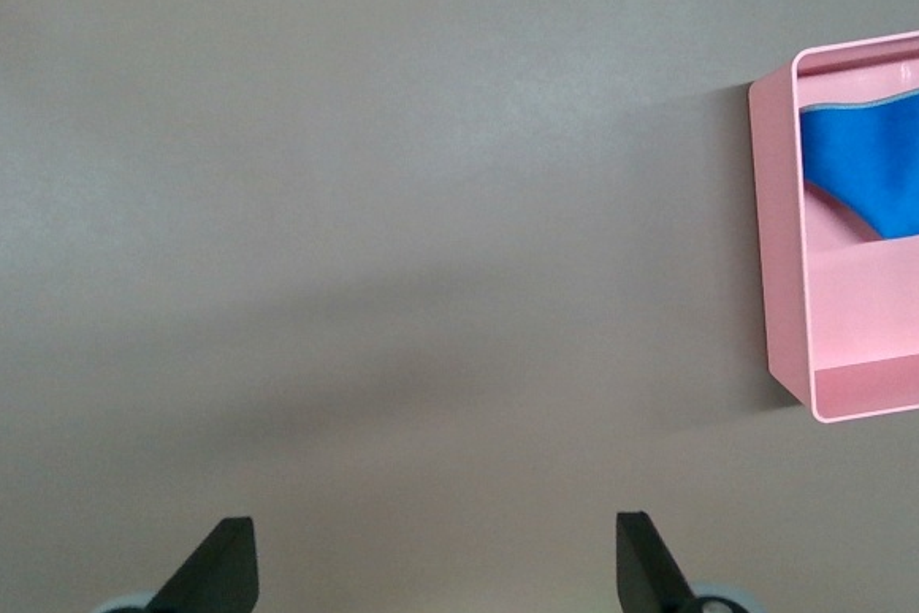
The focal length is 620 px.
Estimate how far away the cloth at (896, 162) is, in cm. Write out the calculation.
Actual span ≈ 13.3 cm
Endpoints: (885, 99), (909, 234)
Span in the image = sqrt((909 - 885)^2 + (234 - 99)^2) = 137 px
Depth = focal length * actual span / span in the image = 620 * 13.3 / 137 = 60.2 cm
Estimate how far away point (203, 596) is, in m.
0.12
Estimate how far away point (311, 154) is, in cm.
59.6
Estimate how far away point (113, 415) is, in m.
0.65
